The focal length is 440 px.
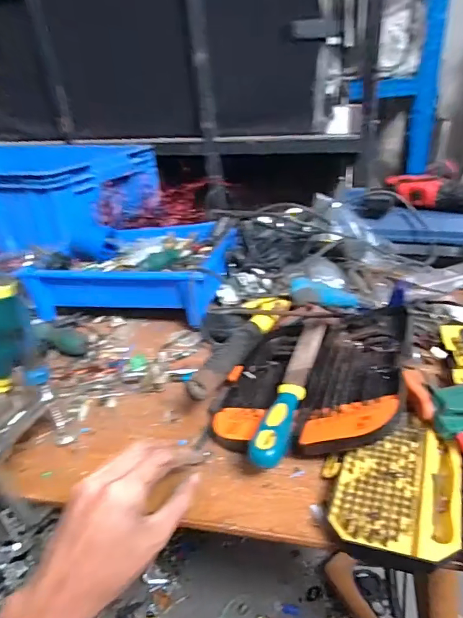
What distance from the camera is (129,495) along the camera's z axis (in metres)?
0.309

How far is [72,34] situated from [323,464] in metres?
1.191

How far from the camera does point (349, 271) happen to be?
25.06 inches

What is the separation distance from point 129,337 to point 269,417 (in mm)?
367

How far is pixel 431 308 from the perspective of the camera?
605 mm

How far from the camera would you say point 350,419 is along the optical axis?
387mm

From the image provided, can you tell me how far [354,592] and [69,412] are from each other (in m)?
0.778

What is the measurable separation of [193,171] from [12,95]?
513mm

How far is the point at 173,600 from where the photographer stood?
0.973m

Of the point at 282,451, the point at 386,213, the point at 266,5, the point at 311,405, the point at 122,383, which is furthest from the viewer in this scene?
the point at 266,5

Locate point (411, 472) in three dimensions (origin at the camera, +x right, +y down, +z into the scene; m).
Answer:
(0.165, 0.149, 0.363)

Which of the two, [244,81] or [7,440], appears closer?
[7,440]

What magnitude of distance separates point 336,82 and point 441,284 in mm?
632

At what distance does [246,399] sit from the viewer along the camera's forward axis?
49.5 centimetres

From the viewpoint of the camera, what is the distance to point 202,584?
99.8 cm

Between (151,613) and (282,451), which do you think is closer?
(282,451)

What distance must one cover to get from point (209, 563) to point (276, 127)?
109.9cm

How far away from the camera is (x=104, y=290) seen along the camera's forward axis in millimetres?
730

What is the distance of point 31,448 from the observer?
0.474 meters

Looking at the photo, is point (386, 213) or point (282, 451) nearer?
point (282, 451)

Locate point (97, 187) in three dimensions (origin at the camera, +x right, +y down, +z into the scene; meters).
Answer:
(-0.245, -0.209, 0.930)

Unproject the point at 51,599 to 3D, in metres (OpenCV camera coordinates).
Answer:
(-0.126, 0.203, 0.283)

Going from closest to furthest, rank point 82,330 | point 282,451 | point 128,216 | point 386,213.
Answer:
point 282,451, point 82,330, point 386,213, point 128,216
